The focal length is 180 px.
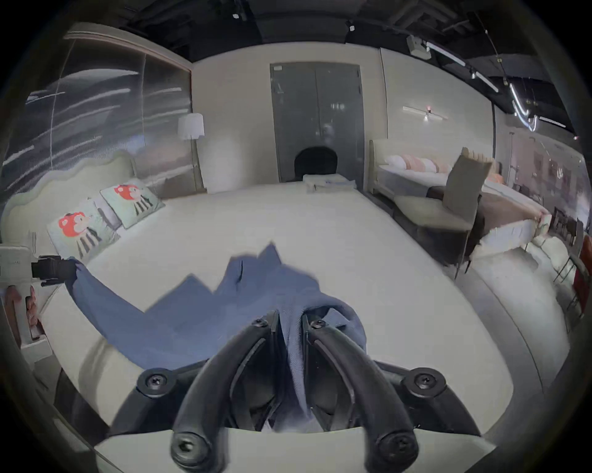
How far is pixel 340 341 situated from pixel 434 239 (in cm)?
171.7

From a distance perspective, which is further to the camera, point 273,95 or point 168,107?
point 273,95

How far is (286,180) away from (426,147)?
260.2 cm

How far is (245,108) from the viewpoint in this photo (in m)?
2.22

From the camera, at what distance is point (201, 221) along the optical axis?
74.0 centimetres

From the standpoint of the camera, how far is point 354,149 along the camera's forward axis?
2.58 m

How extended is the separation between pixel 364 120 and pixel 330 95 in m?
0.69

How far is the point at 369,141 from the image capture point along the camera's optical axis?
2.44 metres

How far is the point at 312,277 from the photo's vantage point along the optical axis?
380 millimetres

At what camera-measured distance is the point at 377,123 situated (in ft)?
7.66

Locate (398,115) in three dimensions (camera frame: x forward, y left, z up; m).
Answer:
(2.206, -1.776, 2.120)

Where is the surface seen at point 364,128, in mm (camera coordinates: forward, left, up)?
(2393, -1134, 1809)

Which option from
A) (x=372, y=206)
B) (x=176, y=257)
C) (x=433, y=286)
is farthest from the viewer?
(x=372, y=206)

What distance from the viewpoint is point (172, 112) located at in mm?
1681

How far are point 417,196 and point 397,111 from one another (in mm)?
1922

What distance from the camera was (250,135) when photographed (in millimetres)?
2446

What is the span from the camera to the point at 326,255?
0.45 meters

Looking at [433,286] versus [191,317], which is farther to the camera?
[433,286]

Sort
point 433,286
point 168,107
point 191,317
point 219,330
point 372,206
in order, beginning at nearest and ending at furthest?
1. point 219,330
2. point 191,317
3. point 433,286
4. point 372,206
5. point 168,107

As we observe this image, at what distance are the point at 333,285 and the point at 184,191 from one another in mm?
2658

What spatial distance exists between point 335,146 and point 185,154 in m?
2.40

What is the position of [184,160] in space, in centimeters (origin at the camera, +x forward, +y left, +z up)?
(216.6, 170.3, 118.4)

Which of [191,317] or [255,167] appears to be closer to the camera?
[191,317]
